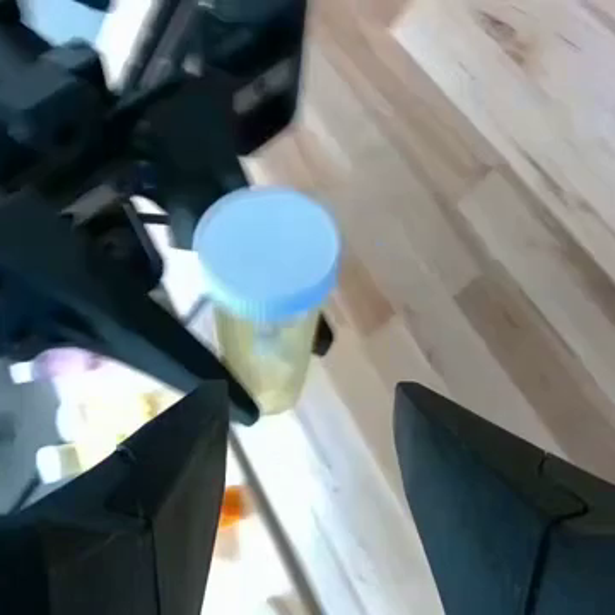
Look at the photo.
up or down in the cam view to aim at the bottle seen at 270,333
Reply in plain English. Up, as the camera sees it.
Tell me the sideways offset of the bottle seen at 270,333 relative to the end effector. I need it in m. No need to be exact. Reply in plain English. Best guess: 0.01 m to the left.
